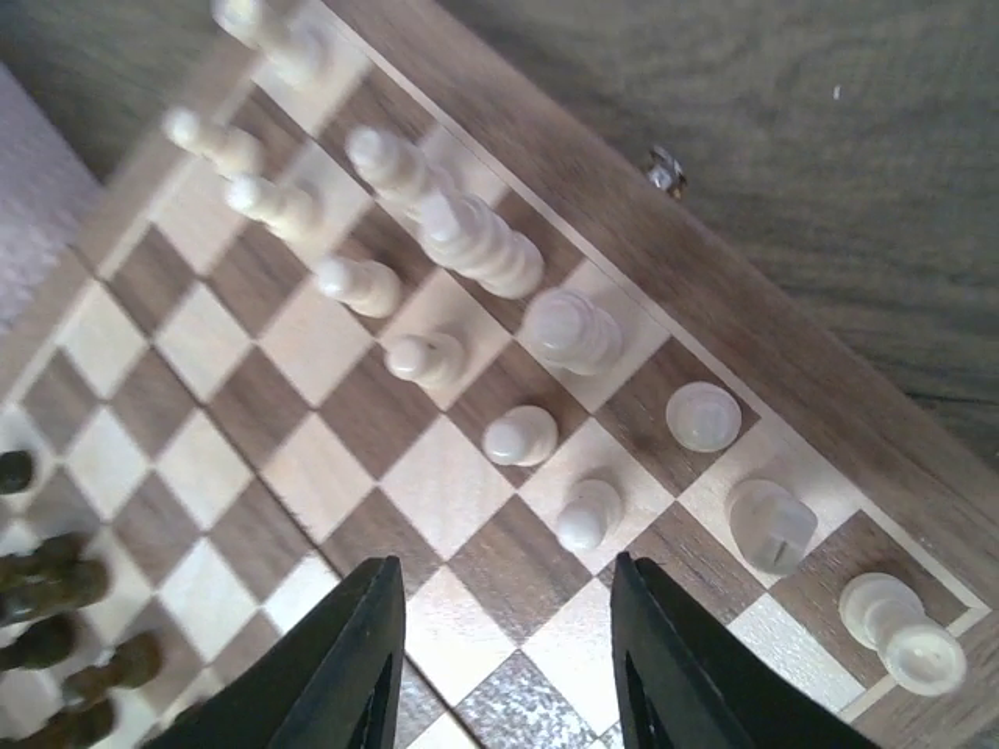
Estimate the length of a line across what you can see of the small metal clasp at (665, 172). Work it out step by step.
True size ≈ 1.3 cm
Edge pixels: (650, 157), (683, 190)
Apparent size = √((683 - 650)² + (190 - 157)²) = 47 px
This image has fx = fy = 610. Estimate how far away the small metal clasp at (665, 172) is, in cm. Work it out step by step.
Distance from the camera = focal length × true size / apparent size = 610 × 1.3 / 47 = 16.9 cm
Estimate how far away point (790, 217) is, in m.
0.174
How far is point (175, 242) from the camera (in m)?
0.205
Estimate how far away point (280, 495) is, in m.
0.191
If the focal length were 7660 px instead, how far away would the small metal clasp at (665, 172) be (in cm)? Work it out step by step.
Distance from the camera = focal length × true size / apparent size = 7660 × 1.3 / 47 = 211.9 cm
